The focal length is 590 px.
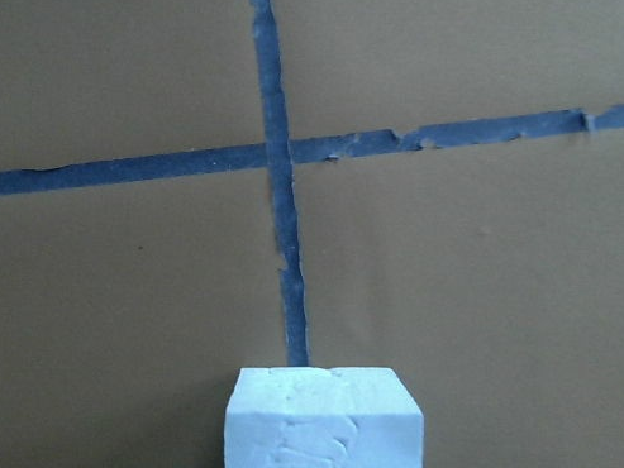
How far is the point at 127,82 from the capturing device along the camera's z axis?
0.24m

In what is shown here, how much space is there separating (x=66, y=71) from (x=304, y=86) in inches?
3.87

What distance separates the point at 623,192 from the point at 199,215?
0.569 feet

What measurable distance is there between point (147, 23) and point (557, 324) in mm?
208

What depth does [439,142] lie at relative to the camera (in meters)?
0.24

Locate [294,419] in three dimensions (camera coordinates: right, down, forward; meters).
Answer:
(-0.005, 0.057, 0.181)

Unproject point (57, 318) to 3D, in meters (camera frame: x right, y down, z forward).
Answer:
(-0.104, 0.034, 0.238)

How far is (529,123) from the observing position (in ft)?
0.79

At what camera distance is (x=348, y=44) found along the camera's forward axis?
9.39 inches

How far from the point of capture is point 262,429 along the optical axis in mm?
181

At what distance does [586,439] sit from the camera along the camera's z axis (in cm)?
24.3

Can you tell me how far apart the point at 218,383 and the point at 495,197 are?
136 mm

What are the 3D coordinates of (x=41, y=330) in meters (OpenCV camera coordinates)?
(-0.111, 0.040, 0.238)

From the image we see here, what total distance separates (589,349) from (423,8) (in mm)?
155

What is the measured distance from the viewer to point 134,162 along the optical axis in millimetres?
238

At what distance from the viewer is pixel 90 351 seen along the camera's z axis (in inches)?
9.38

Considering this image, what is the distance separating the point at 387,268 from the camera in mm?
240

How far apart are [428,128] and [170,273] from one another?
0.12 meters
